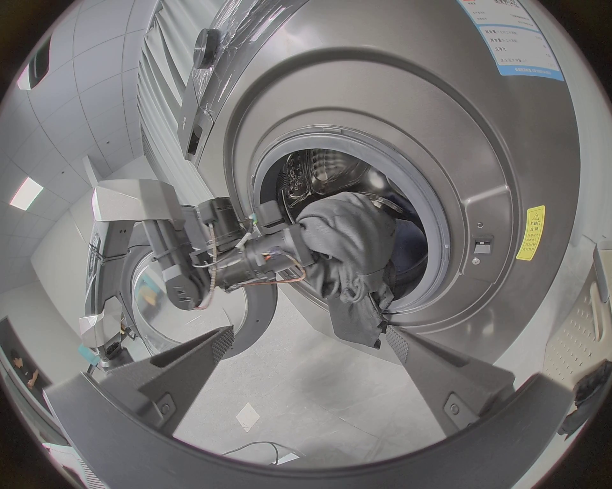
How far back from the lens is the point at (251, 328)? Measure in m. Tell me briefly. Approximately 0.416 m.
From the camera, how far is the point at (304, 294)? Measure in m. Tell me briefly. Depth: 0.441 m.
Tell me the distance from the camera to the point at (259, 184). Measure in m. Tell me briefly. Around 0.248 m.
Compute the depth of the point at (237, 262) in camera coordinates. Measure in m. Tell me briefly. It's roughly 0.203 m from the lens.
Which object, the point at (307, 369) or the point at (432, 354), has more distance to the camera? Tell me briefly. The point at (307, 369) is the more distant one.
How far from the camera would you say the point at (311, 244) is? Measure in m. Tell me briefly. I'd estimate 0.192 m.
